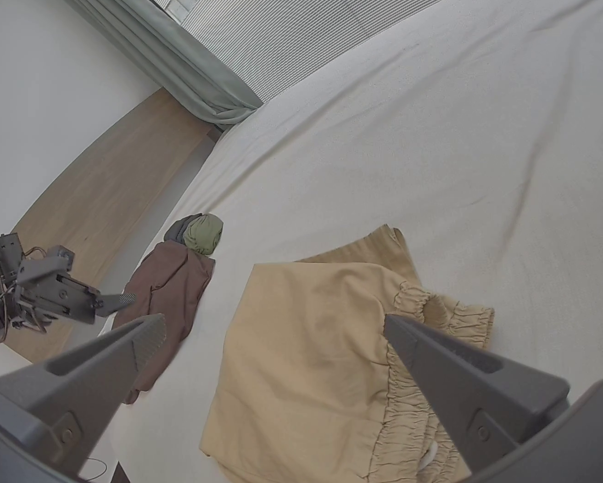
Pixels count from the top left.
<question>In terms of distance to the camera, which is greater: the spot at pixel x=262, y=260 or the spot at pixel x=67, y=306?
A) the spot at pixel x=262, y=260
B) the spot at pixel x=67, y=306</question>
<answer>A) the spot at pixel x=262, y=260</answer>
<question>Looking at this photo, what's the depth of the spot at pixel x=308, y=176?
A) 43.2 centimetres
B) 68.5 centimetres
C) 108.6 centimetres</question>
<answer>A) 43.2 centimetres</answer>
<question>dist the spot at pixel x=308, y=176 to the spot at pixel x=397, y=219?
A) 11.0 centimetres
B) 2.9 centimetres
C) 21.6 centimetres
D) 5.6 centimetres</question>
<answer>C) 21.6 centimetres</answer>
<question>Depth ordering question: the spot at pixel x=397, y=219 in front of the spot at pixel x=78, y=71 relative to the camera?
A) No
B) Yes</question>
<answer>B) Yes</answer>
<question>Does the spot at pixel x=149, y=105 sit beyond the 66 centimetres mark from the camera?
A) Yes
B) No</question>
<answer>A) Yes</answer>
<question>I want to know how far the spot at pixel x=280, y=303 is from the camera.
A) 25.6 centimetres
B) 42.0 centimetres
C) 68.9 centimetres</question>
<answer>A) 25.6 centimetres</answer>
